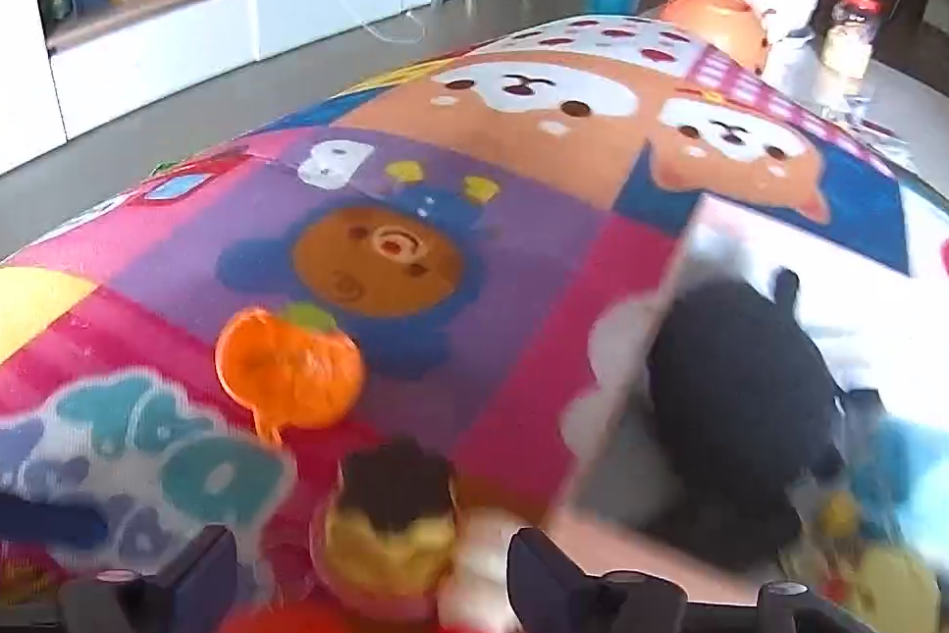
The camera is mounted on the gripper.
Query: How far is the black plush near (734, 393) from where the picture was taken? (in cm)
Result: Around 23.5 cm.
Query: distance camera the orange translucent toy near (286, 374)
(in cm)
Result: Around 28.5 cm.
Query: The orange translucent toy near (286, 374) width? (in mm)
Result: Around 55 mm.
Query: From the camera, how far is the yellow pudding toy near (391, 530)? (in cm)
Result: Around 21.8 cm.
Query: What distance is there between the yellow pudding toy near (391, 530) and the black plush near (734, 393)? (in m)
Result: Around 0.130 m.
